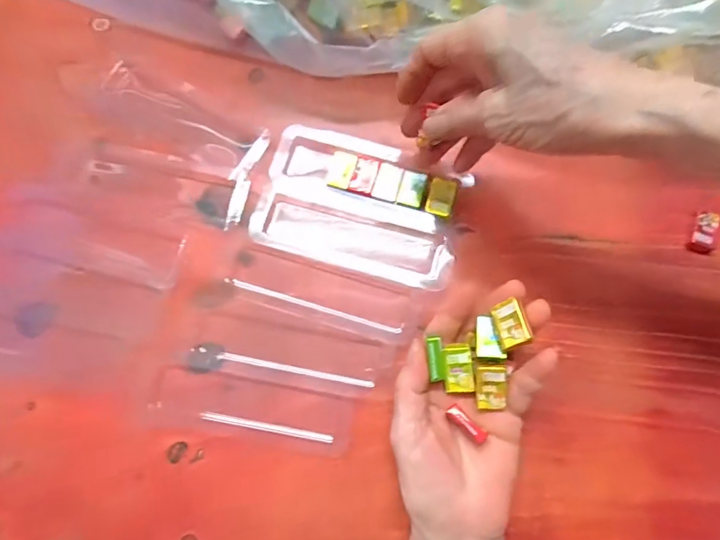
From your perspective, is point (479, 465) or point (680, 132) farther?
point (479, 465)

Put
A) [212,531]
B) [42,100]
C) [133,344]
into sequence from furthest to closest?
1. [42,100]
2. [133,344]
3. [212,531]

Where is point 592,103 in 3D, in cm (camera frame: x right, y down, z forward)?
(9.1, -6.5, 17.8)

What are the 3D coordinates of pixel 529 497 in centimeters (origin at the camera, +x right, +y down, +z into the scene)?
(10.3, 13.9, 26.7)

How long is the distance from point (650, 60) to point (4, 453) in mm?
511

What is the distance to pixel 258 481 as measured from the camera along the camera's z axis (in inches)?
11.13

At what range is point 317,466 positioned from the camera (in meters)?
0.28

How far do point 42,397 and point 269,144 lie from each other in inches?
9.02

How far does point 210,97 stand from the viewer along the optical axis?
1.140ft

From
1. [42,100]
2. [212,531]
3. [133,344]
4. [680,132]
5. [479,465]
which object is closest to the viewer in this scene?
[680,132]

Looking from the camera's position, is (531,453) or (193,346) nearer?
(531,453)

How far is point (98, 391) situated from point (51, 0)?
31.6cm

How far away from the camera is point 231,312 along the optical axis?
0.31 meters

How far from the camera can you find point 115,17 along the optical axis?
1.225ft

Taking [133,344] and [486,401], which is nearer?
[486,401]

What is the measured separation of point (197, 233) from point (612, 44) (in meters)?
0.28

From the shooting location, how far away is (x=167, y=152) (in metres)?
0.34

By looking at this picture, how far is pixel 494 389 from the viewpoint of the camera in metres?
0.25

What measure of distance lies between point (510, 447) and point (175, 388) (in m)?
0.21

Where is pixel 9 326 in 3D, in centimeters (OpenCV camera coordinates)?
(-24.2, 4.0, 32.1)

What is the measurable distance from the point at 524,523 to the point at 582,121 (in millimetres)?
229

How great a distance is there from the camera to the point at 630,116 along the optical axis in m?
0.17

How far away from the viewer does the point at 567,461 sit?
0.908 feet
